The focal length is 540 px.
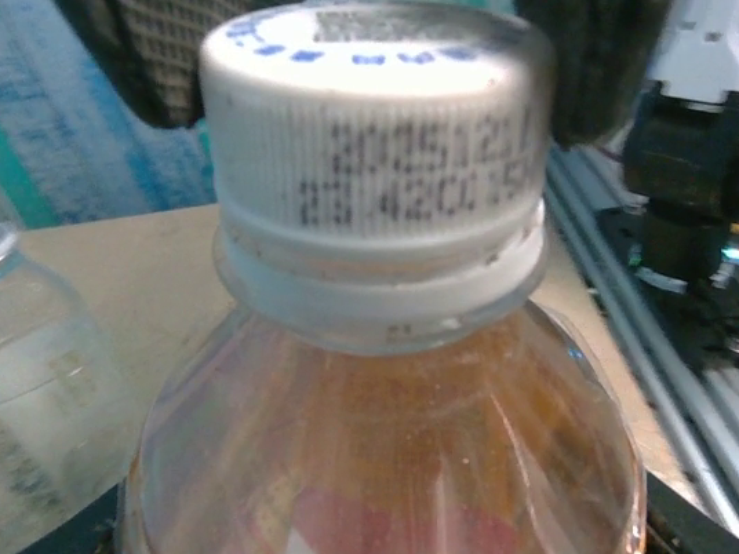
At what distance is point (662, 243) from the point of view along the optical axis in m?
0.39

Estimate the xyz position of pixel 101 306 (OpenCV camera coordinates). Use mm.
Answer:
(-262, 29, 531)

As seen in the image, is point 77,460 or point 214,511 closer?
point 214,511

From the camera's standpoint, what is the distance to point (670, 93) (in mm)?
333

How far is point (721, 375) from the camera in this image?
346 mm

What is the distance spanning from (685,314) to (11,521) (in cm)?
47.7

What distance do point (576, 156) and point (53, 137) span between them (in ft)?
2.14

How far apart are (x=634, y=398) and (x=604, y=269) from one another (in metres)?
0.14

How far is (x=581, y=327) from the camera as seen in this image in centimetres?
40.2

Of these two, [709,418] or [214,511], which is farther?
[709,418]

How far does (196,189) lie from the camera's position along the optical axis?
72.9 centimetres

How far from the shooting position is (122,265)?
58.9 centimetres

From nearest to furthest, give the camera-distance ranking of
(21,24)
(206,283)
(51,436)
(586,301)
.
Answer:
(51,436) < (586,301) < (206,283) < (21,24)

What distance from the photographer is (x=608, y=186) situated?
0.56m

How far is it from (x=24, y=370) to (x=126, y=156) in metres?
0.51

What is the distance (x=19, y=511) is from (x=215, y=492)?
1.275 ft

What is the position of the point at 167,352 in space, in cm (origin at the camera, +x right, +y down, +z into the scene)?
(-17.0, 6.3, 45.9)

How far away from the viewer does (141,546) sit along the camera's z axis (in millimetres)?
59

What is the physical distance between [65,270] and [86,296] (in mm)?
73

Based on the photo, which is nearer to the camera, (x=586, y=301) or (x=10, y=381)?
(x=10, y=381)

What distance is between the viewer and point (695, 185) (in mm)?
332

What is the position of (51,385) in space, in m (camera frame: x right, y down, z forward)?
(-0.158, 0.054, 0.271)

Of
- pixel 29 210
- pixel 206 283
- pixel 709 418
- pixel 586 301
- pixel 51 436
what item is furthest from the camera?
pixel 29 210
